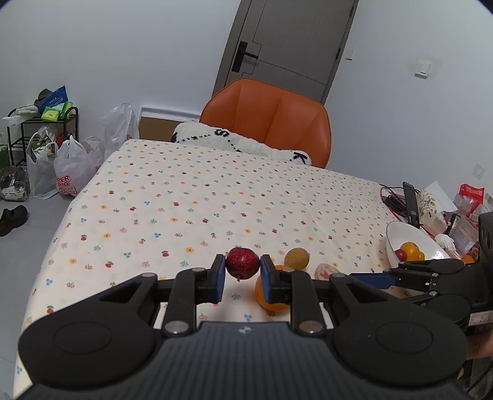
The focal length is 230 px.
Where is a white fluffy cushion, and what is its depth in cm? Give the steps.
Position in the image: (243, 142)
Opposite edges: (174, 130), (307, 153)
Apparent size = sqrt((307 - 174)^2 + (153 - 130)^2) = 135 px
Actual size: about 46.3 cm
Depth = focal length * actual size / apparent size = 230 * 46.3 / 135 = 78.9 cm
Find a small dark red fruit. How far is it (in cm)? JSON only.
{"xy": [242, 263], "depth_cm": 14.8}
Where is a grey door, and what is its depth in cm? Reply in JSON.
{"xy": [293, 43], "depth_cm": 137.3}
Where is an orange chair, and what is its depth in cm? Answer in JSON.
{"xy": [271, 123], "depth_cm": 83.4}
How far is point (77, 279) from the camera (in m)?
0.154
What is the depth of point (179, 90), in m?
1.445
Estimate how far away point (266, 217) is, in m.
0.316
